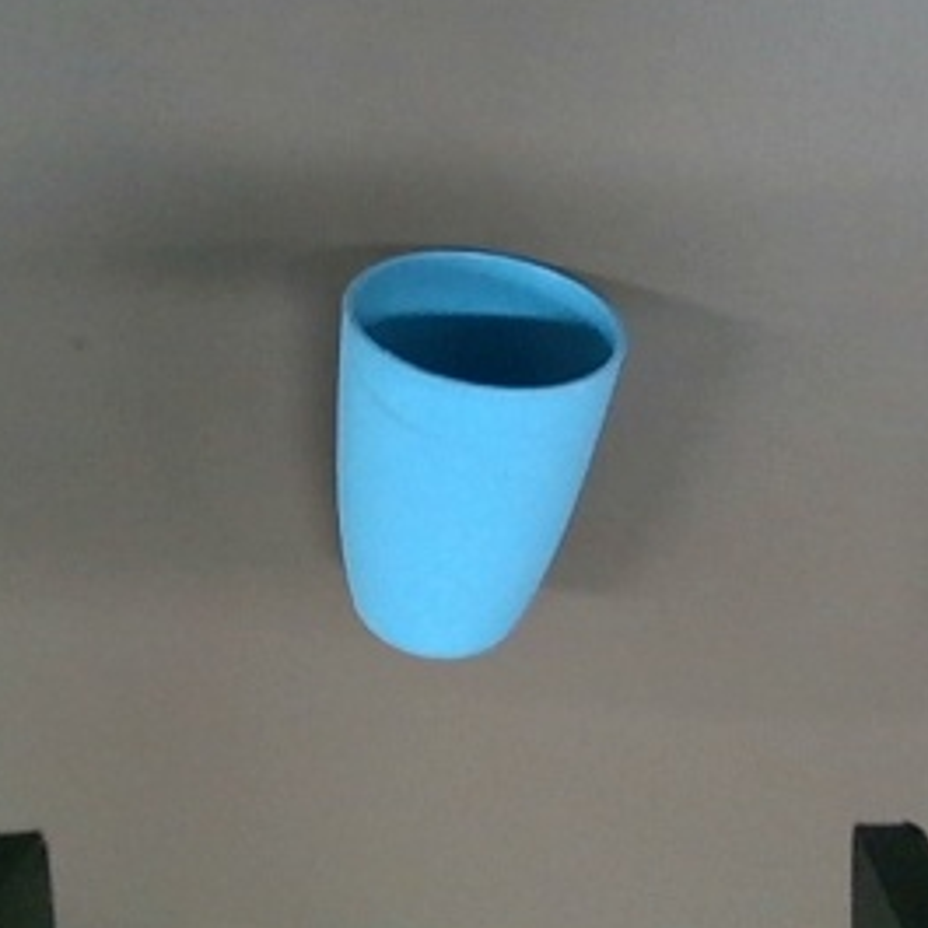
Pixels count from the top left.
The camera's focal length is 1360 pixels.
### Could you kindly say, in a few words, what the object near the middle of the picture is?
A cup

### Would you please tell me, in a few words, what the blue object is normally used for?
Holding drinks

### teleop here, will the cup at pixel (460, 474) fit between the pads at 0.046 meters open? (yes/no)
no

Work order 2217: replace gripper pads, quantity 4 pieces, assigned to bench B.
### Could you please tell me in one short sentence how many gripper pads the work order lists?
The work order lists 4 pieces.

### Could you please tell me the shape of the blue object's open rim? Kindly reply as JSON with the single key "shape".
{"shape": "round"}

### How long is the cup at pixel (460, 474) in actual size?
0.120 meters

### I want to know how far the cup at pixel (460, 474) is from the camera.
0.361 meters

